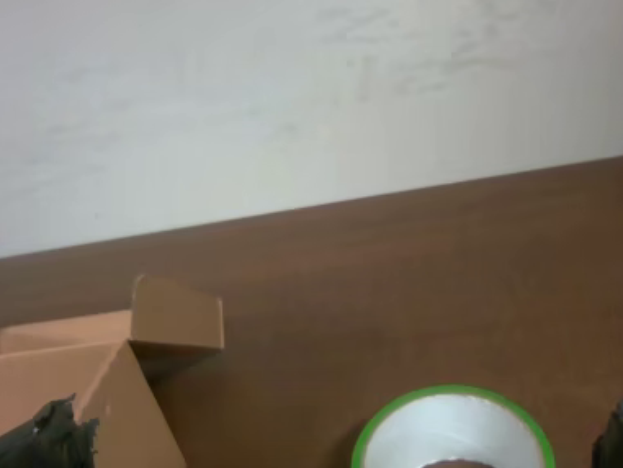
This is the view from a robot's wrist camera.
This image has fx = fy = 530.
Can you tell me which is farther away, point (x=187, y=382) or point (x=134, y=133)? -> point (x=134, y=133)
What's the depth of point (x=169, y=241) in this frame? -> 636 millimeters
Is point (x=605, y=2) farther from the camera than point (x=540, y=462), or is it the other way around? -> point (x=605, y=2)
